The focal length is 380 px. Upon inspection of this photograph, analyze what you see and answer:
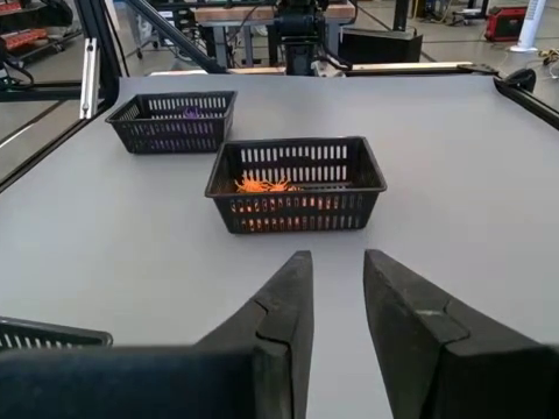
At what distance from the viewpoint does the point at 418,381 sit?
0.068 meters

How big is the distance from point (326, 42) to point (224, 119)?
34.1 cm

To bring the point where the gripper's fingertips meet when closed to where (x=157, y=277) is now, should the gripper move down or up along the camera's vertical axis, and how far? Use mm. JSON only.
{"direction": "down", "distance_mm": 38}

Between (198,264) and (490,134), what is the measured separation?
0.426 meters

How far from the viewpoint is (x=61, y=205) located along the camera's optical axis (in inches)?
16.26

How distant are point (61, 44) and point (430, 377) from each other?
5594 millimetres

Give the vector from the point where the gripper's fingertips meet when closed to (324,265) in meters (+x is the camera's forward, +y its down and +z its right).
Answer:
(0.206, 0.029, 0.021)

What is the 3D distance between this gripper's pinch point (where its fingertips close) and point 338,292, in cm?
18.9

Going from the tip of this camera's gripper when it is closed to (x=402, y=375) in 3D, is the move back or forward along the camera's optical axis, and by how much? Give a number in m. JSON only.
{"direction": "back", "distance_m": 0.033}

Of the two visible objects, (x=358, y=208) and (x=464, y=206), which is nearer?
(x=358, y=208)

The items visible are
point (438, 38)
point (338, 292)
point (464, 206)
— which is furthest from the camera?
point (438, 38)

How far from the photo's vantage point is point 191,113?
1.836 feet

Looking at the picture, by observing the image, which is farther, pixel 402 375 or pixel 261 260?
pixel 261 260

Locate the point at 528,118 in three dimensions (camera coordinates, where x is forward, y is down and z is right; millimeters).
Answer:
(542, -137, 372)

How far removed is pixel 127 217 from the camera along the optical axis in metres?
0.391

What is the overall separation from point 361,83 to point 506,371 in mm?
691

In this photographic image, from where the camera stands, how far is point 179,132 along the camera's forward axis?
0.480 m

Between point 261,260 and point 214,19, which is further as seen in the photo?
point 214,19

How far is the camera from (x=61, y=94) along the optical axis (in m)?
0.736

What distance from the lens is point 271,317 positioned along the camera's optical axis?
0.219 feet

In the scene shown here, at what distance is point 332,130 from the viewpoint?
52.8 cm

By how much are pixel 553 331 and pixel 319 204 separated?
19.3cm

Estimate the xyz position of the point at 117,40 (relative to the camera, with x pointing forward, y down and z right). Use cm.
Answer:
(72.6, -32.1, -30.6)

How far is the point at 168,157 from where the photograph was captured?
0.495 m

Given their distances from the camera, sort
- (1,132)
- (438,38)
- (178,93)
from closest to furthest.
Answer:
(178,93)
(1,132)
(438,38)

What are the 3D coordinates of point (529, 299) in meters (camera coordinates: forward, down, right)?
(0.272, 0.068, 0.187)

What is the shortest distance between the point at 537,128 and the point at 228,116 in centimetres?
43.1
